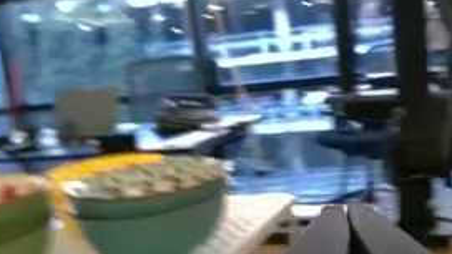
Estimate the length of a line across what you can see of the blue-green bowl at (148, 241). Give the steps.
True size: about 8.4 cm
Edge pixels: (96, 249), (216, 224)
Apparent size = sqrt((216 - 96)^2 + (249 - 224)^2) = 123 px
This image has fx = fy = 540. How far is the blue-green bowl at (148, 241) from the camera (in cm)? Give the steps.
Distance = focal length * true size / apparent size = 540 * 8.4 / 123 = 36.9 cm
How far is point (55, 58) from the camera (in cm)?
369.4
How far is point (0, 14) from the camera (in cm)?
369.2
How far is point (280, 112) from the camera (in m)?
3.457
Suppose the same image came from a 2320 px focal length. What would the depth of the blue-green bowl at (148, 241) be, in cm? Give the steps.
Distance = focal length * true size / apparent size = 2320 * 8.4 / 123 = 158.4 cm
